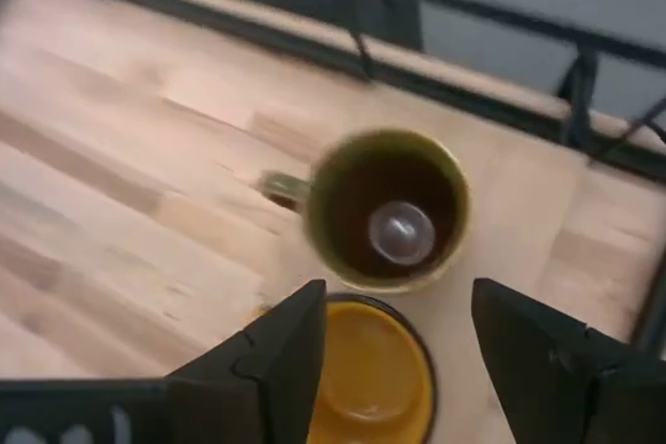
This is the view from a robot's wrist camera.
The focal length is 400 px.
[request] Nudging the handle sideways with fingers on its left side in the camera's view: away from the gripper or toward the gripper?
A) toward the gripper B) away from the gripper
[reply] A
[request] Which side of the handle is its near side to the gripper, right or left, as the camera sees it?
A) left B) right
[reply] B
